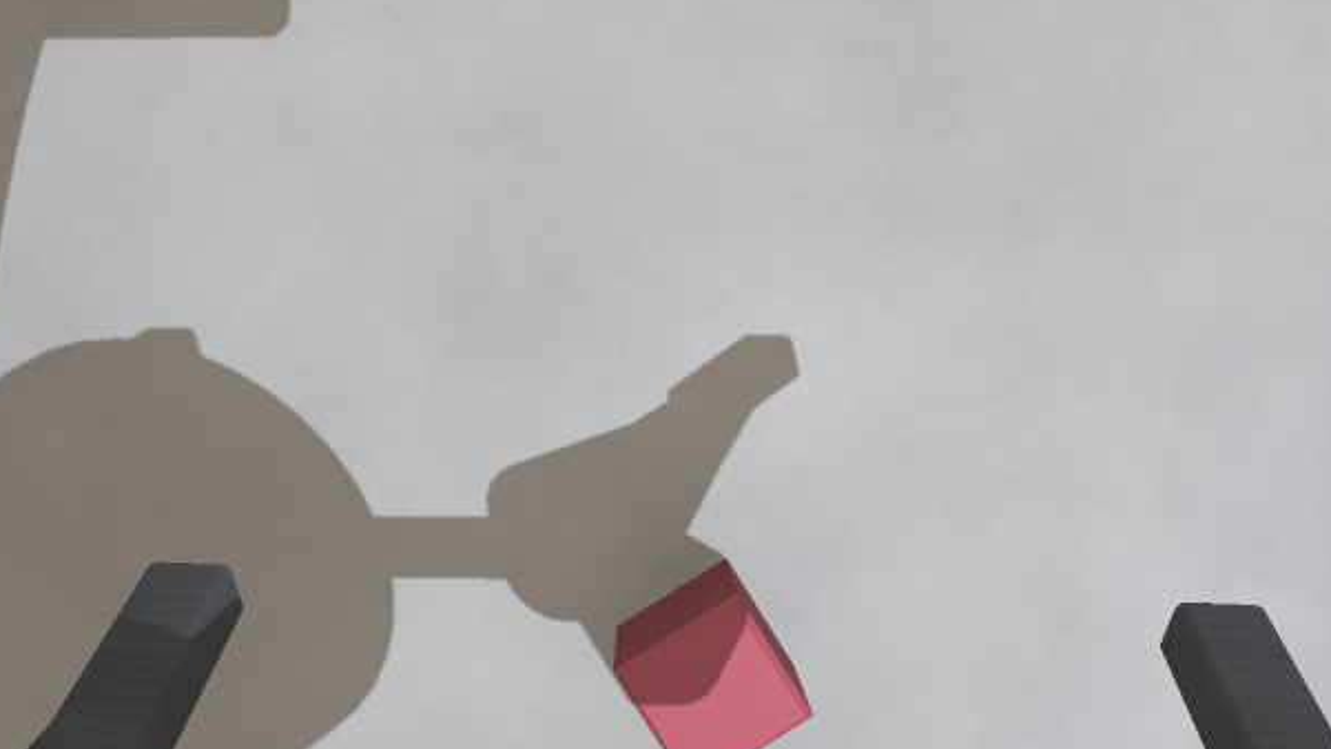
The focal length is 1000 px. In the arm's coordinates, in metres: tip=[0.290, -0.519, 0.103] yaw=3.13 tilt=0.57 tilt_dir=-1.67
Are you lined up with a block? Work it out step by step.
Block: at (709, 676)
Going straight down, the gripper lands at: (673, 468)
Gap right in the picture: about 0.006 m
Gap up in the picture: about -0.031 m
Picture right, in the arm's axes = (cos(yaw), sin(yaw)) = (cos(3.13), sin(3.13)) = (-1.000, 0.012)
Picture up, in the arm's axes = (-sin(yaw), cos(yaw)) = (-0.012, -1.000)
Move = gap right * picture right + gap up * picture up = 0.006 * (-1.000, 0.012) + (-0.031) * (-0.012, -1.000) = (-0.006, 0.031) m
Goal = tip + move = (0.290, -0.519) + (-0.006, 0.031) = (0.284, -0.488) m
Distance to move = sqrt((-0.006)^2 + 0.031^2) = 0.032 m
Lined up (within 0.02 m)? 0.032 >= 0.02, so no
